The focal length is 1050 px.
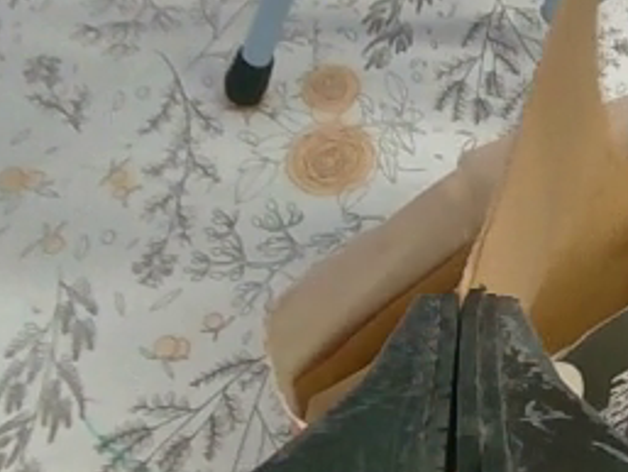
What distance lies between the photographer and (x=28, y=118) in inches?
19.89

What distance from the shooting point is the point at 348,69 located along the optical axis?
496 millimetres

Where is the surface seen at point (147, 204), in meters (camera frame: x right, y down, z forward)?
(-0.069, -0.014, 0.469)

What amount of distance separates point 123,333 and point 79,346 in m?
0.02

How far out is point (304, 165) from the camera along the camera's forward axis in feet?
1.54

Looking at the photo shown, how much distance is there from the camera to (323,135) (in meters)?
0.48

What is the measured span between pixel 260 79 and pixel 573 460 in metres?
0.41

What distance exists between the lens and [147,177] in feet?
1.56

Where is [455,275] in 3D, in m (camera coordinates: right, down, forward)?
(0.043, 0.011, 0.310)

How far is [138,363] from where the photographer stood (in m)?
0.43

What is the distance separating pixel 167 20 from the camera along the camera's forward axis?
20.81 inches

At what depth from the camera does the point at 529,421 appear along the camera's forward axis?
9.3cm

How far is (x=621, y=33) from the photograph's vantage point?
1.591ft

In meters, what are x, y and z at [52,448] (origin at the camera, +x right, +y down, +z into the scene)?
(-0.094, 0.078, 0.414)
